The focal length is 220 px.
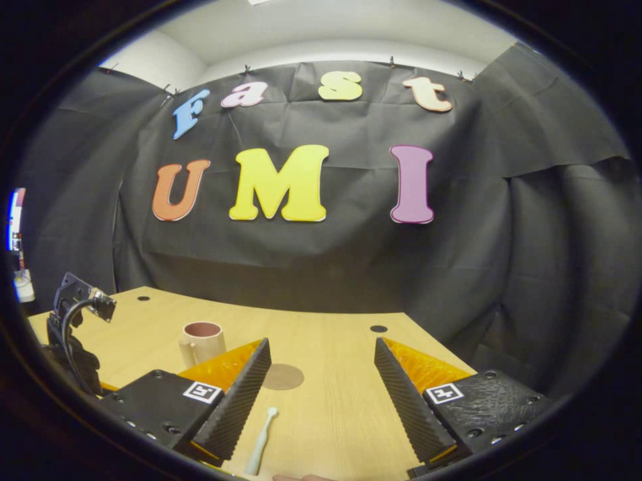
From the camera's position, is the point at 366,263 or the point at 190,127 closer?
the point at 366,263

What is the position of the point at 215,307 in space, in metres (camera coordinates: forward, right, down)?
(0.682, -0.386, 0.274)

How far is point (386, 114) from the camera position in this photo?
0.695 m

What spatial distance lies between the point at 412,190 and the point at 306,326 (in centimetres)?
59.4

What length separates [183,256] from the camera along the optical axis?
2.438 feet

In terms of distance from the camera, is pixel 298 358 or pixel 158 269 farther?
pixel 158 269

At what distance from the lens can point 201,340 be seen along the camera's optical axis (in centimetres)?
28.8

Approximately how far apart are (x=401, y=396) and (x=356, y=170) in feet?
2.350

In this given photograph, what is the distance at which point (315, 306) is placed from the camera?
2.393 feet

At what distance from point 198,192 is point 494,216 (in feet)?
3.810

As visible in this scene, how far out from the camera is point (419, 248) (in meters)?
0.662

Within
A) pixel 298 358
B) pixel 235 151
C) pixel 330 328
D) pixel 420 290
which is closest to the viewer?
pixel 298 358

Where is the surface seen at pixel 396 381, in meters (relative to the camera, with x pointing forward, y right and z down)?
(0.090, 0.041, 0.088)

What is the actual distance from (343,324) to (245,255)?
16.78 inches

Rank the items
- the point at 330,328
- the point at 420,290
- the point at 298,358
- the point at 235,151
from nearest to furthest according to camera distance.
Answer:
1. the point at 298,358
2. the point at 330,328
3. the point at 420,290
4. the point at 235,151

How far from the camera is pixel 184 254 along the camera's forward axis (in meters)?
0.743

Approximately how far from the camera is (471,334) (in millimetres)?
622

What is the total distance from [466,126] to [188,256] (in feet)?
4.188

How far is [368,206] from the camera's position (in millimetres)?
673

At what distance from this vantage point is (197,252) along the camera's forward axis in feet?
2.428

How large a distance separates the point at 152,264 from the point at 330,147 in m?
0.957

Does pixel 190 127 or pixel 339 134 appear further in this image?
pixel 190 127

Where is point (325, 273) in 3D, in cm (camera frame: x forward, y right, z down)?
(71.2, 1.4, 12.6)
